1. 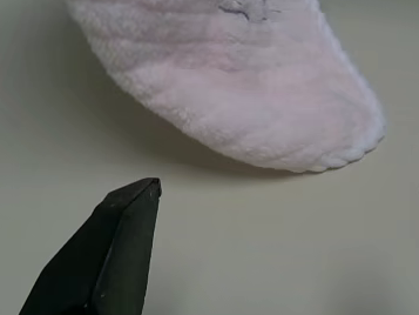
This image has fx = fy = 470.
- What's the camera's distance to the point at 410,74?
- Around 10.4 inches.
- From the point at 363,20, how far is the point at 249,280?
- Around 8.1 inches.
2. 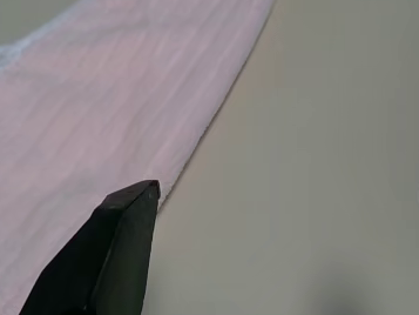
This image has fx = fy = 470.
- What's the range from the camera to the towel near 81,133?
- Around 8.7 inches.
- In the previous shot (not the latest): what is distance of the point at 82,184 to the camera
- Around 9.6 inches.
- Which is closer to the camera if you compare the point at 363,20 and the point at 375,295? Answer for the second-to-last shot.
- The point at 375,295.
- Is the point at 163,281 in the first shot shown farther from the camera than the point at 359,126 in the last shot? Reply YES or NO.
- NO.
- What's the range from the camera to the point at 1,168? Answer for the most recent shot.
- Around 8.2 inches.
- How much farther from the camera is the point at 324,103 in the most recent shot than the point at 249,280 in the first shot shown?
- 2.6 inches.
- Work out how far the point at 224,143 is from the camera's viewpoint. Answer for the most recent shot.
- Around 9.2 inches.
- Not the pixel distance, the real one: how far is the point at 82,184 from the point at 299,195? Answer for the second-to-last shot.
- Around 4.4 inches.
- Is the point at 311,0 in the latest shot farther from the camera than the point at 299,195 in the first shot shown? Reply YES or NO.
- YES.
